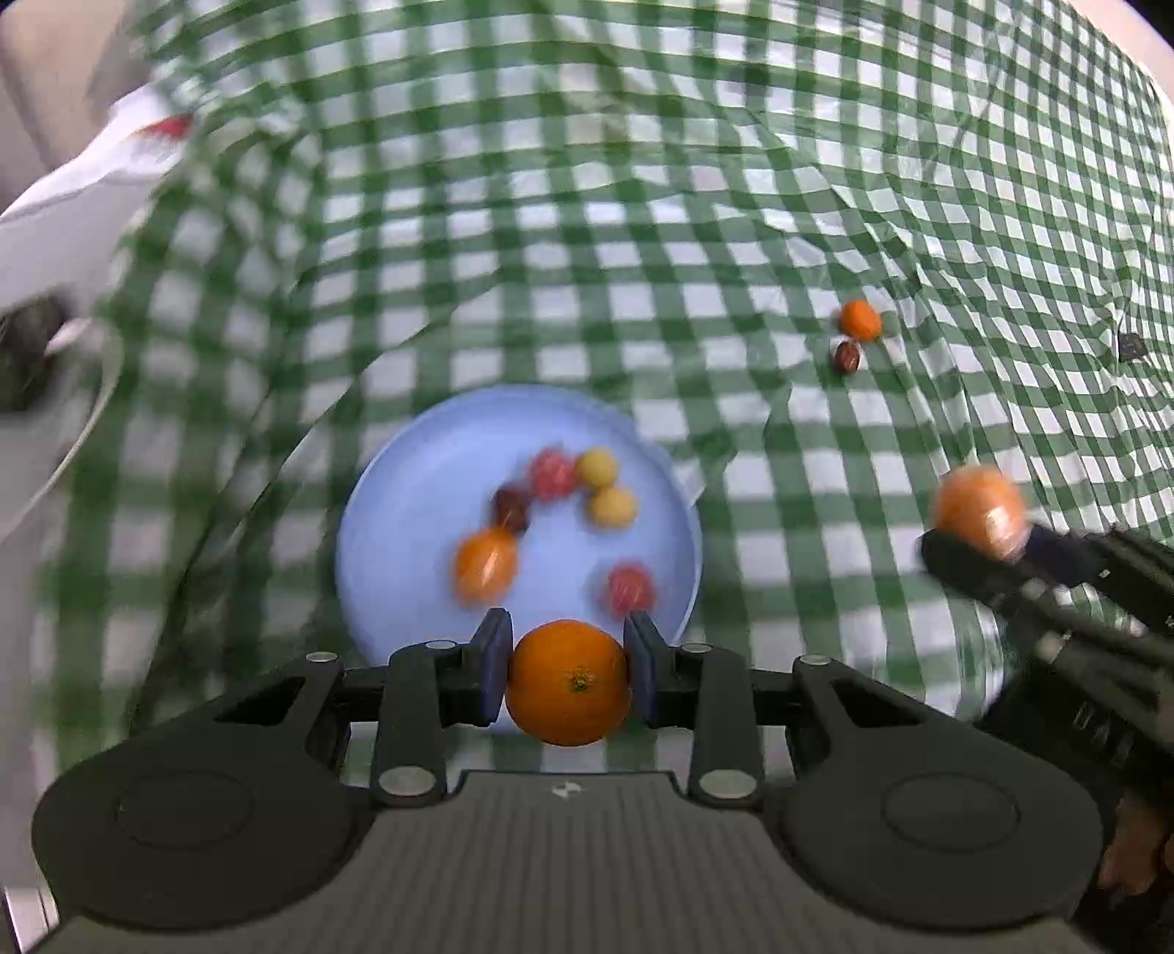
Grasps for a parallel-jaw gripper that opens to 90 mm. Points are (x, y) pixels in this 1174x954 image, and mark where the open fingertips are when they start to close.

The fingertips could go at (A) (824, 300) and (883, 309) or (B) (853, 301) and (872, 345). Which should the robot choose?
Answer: B

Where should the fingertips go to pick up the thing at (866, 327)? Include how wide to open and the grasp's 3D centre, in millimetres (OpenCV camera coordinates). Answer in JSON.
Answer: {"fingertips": [[831, 316], [889, 322]], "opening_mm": 65, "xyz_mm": [253, -147, 409]}

